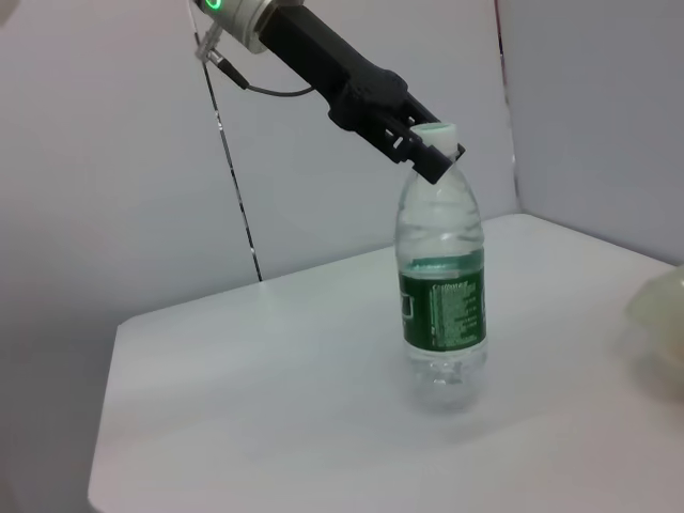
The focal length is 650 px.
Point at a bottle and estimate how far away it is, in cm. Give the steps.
Position in the image: (440, 237)
Endpoints: (401, 287), (483, 285)
Apparent size = sqrt((483 - 401)^2 + (287 - 285)^2) = 82 px
Physical size ≈ 5.8 cm
Distance from the camera = focal length * physical size / apparent size = 650 * 5.8 / 82 = 46.0 cm
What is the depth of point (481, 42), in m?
0.89
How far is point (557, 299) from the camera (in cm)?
66.6
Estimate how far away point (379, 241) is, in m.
0.93
